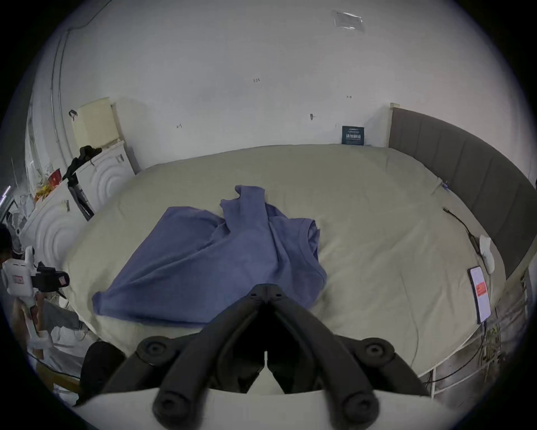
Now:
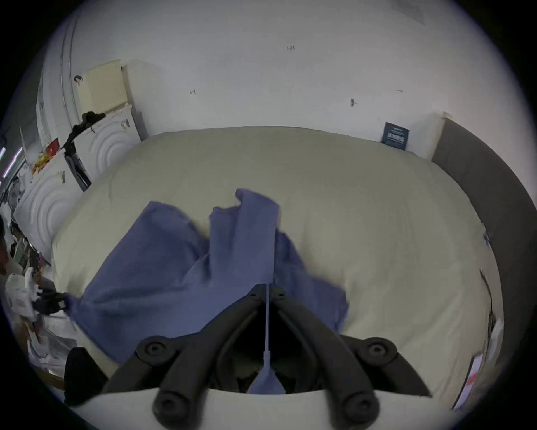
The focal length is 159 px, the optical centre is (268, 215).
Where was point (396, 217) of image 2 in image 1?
[350, 186]
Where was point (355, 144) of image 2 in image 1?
[318, 149]
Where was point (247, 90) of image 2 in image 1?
[225, 120]
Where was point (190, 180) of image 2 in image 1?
[196, 191]
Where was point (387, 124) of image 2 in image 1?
[343, 127]
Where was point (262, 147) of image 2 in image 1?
[245, 163]
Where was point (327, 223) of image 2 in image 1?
[298, 197]
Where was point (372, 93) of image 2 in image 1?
[326, 105]
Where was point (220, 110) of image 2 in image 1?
[204, 140]
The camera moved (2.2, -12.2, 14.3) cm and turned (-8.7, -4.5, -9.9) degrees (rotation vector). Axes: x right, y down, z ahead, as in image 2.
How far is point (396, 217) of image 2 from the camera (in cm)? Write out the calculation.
Match in image 1: (350, 186)
Lens distortion: too large to triangulate
Depth ≈ 30.6 cm
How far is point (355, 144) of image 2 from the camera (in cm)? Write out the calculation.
Match in image 1: (318, 149)
Lens distortion: too large to triangulate
Depth ≈ 62.5 cm
